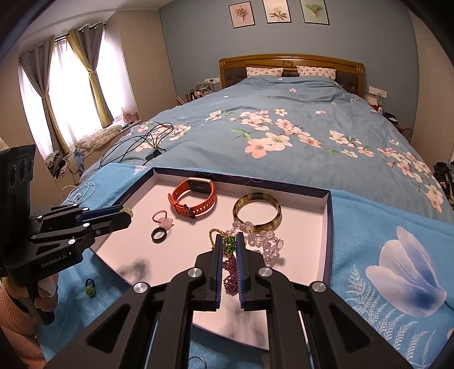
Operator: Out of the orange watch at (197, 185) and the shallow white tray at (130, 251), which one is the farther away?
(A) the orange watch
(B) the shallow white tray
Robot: (A) the orange watch
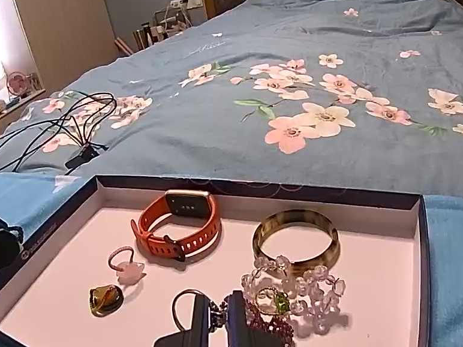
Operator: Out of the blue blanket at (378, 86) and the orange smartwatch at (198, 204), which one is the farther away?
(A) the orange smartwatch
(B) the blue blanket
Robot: (B) the blue blanket
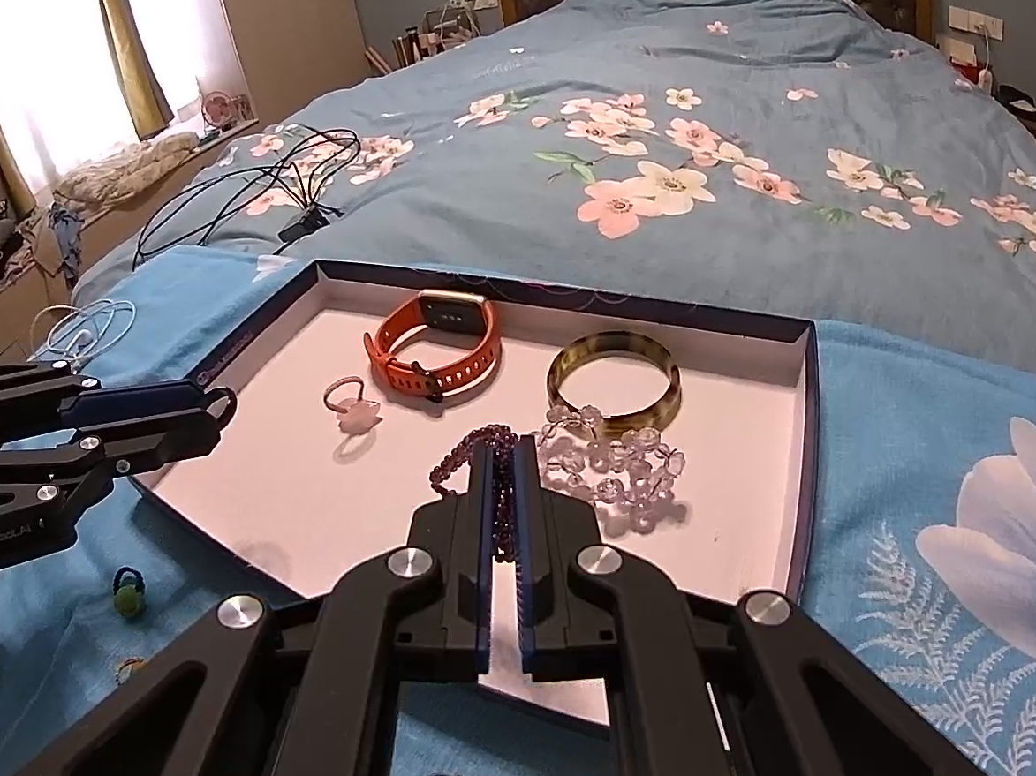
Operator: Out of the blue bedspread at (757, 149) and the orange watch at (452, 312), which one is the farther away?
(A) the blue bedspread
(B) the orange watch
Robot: (A) the blue bedspread
